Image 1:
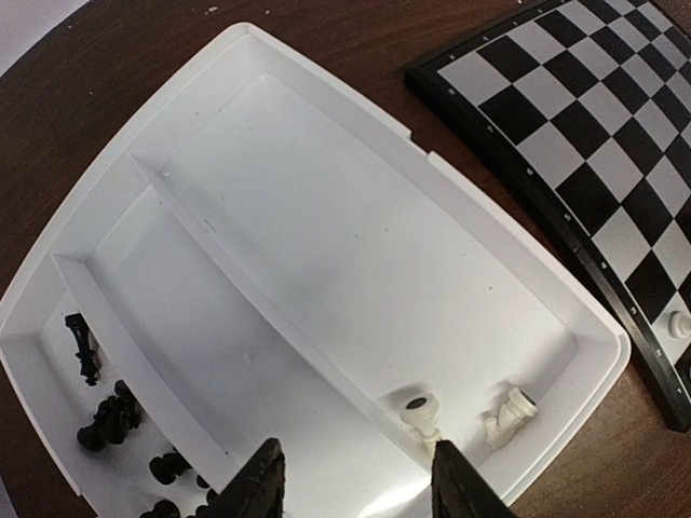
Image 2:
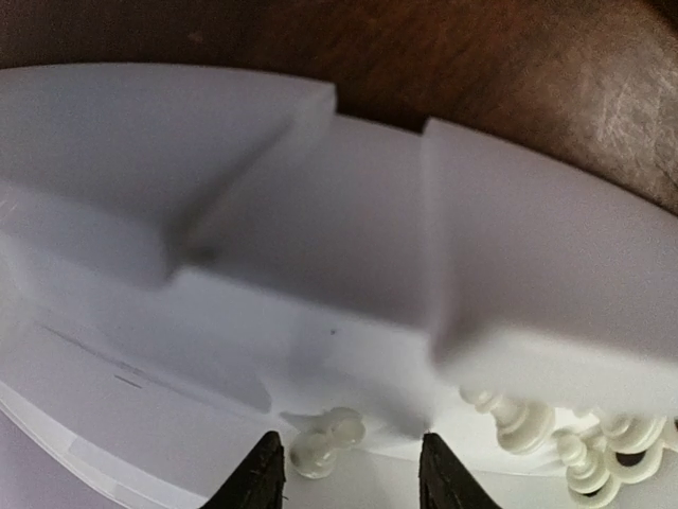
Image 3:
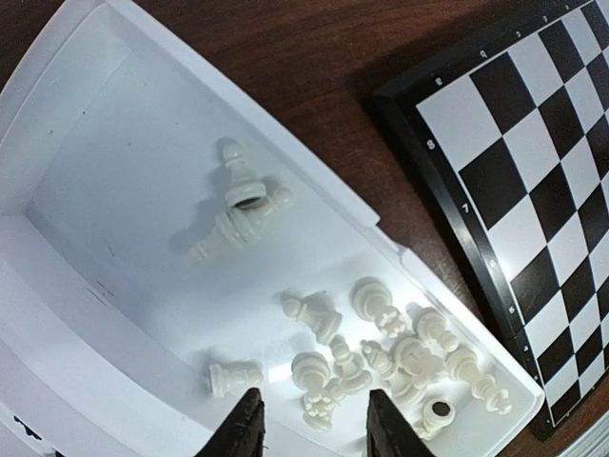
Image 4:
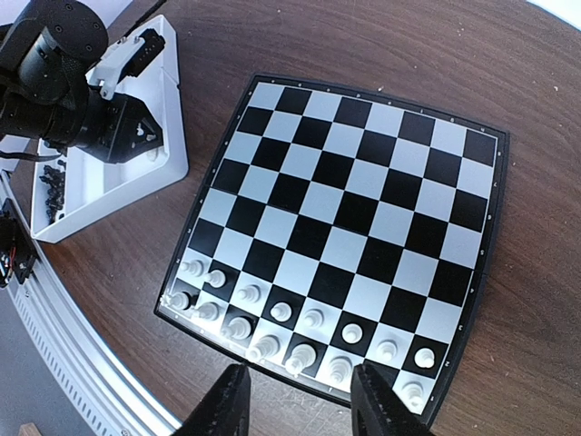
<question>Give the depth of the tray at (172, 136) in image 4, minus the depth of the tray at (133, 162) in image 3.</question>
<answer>19 centimeters</answer>
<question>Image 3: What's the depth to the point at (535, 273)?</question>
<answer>approx. 14 centimeters</answer>
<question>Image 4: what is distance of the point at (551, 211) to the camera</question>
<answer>approx. 23 centimeters</answer>
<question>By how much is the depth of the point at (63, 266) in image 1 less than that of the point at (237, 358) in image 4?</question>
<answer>8 centimeters</answer>
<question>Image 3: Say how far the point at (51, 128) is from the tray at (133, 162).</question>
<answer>approx. 4 centimeters</answer>
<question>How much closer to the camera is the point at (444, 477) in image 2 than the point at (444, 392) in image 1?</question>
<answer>10 centimeters</answer>
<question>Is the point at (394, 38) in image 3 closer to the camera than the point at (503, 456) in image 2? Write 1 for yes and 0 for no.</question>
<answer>0</answer>
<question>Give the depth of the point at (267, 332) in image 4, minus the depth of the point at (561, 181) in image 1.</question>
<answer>8 centimeters</answer>
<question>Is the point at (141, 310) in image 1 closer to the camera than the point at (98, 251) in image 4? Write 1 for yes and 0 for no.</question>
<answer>1</answer>
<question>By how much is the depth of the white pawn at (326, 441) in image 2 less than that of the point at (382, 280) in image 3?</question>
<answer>5 centimeters</answer>
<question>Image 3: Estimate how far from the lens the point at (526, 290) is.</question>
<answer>approx. 14 centimeters</answer>
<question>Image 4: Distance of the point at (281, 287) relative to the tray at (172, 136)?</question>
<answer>approx. 20 centimeters</answer>
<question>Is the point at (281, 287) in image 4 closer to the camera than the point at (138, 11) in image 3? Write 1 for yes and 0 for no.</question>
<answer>0</answer>
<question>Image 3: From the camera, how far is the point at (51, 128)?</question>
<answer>approx. 10 centimeters</answer>
